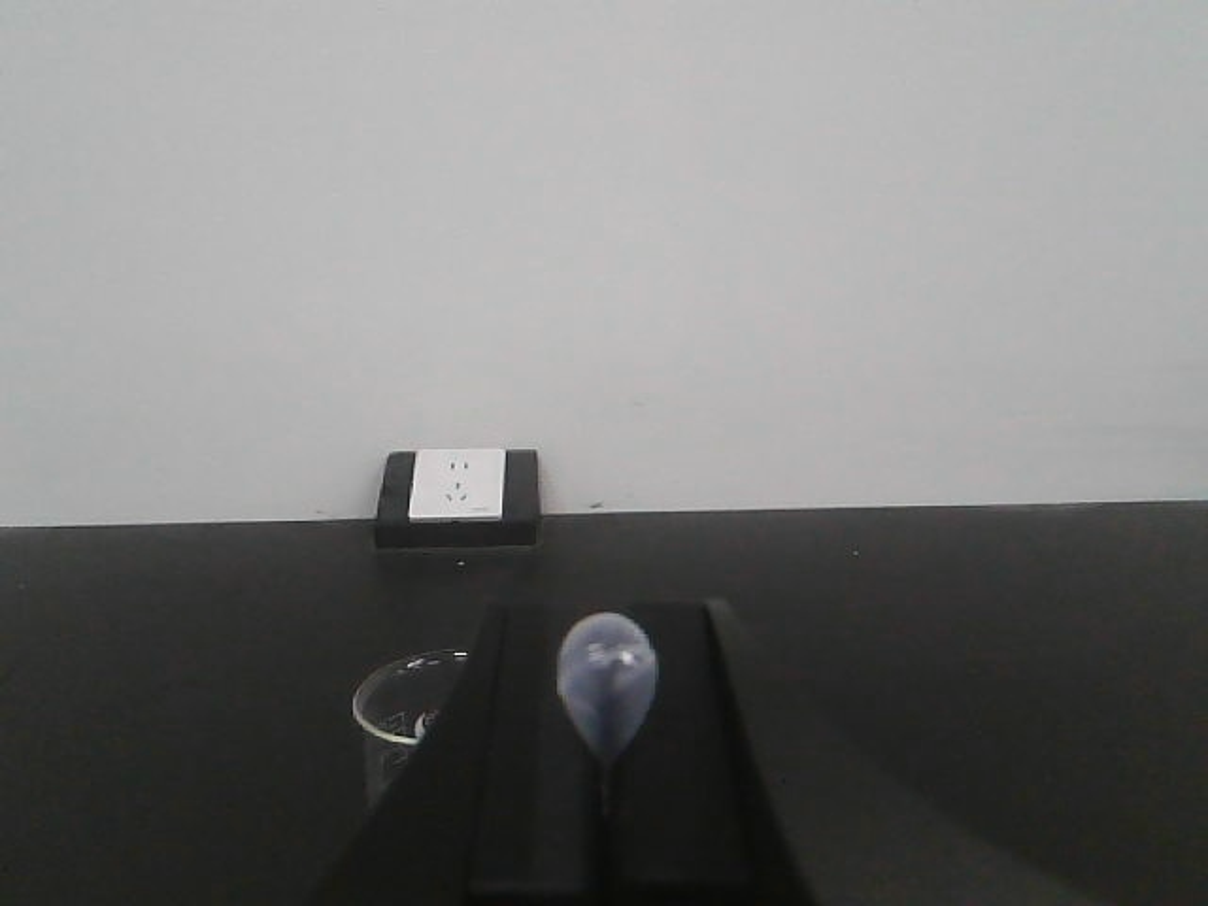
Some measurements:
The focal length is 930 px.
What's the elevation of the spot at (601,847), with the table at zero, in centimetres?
23.7 centimeters
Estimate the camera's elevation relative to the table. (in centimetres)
29.2 centimeters
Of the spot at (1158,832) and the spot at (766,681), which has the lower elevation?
the spot at (1158,832)
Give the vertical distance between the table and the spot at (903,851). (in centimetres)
24.5 centimeters
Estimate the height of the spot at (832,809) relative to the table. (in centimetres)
24.4 centimeters
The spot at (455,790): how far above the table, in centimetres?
24.1 centimeters
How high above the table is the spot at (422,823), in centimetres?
24.1 centimeters
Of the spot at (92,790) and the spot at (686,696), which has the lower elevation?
the spot at (92,790)
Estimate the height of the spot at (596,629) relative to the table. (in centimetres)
24.7 centimeters
